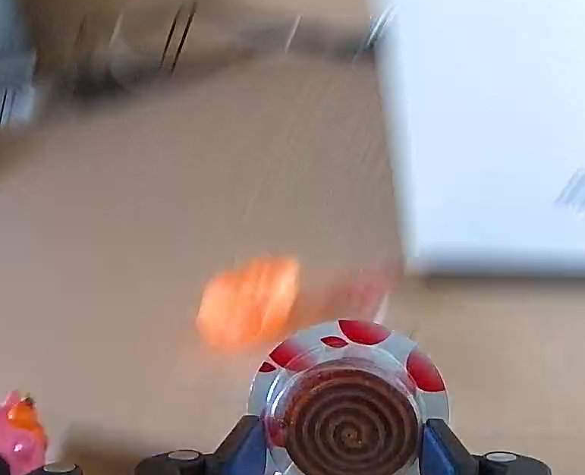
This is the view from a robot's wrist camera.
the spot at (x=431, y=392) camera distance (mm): 132
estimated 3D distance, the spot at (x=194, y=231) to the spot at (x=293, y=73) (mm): 316
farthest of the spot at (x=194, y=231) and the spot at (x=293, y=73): spot at (x=293, y=73)
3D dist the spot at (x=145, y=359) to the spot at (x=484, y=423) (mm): 227
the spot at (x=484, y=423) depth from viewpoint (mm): 278
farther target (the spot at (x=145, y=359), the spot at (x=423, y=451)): spot at (x=145, y=359)
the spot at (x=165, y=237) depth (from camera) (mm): 481
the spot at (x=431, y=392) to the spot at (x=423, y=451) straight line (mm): 17
